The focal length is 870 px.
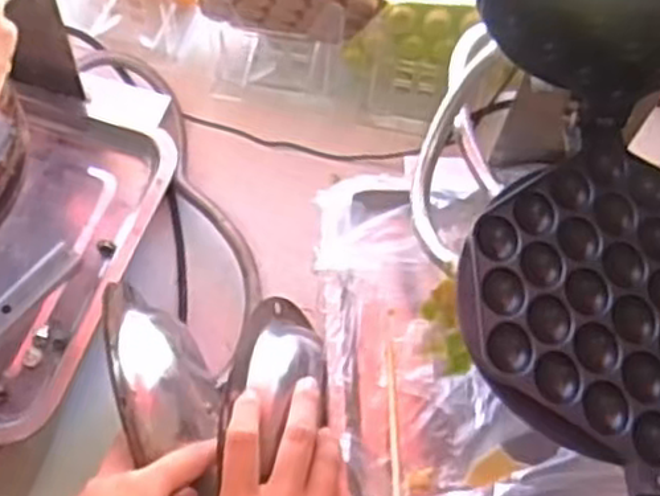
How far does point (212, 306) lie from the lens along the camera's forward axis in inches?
28.48

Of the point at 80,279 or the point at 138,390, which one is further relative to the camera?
the point at 80,279

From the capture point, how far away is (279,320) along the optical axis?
593 mm

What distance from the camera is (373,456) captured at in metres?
0.568

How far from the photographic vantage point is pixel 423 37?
739 mm

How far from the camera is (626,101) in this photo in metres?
0.538

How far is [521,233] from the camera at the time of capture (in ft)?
1.724

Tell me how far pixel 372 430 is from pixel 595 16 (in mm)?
292

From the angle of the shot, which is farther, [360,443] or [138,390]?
[360,443]

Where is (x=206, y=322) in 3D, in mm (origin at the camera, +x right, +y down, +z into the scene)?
(-101, 61, 720)

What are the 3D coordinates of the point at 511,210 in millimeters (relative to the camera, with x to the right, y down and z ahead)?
(109, -22, 529)

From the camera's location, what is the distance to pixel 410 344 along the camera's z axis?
611 mm

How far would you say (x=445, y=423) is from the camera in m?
0.579

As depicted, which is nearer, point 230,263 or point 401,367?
point 401,367

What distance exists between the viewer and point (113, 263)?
0.615 m

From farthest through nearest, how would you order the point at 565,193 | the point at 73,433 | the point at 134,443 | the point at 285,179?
the point at 285,179 > the point at 73,433 > the point at 565,193 > the point at 134,443

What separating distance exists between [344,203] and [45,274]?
0.218 metres

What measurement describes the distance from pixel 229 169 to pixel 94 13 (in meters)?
0.225

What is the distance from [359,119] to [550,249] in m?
0.346

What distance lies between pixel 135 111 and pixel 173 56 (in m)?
0.168

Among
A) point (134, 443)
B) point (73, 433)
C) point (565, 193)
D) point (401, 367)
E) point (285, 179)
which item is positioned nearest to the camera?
point (134, 443)

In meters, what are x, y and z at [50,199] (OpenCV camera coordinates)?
(-0.213, -0.037, 0.667)

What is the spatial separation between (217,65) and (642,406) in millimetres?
522
